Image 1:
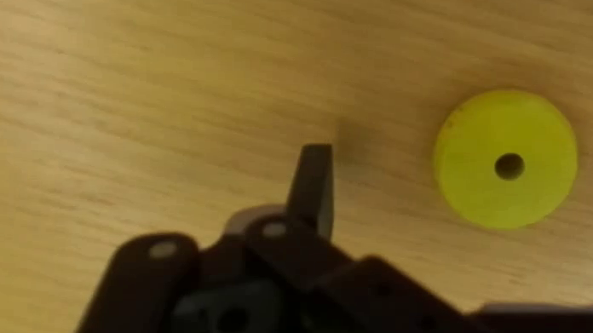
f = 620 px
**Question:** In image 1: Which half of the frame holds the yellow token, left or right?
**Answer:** right

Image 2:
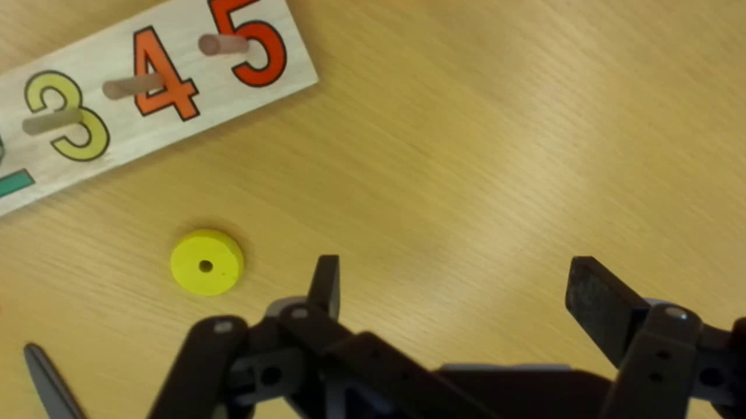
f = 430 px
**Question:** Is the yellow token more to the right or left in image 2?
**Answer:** left

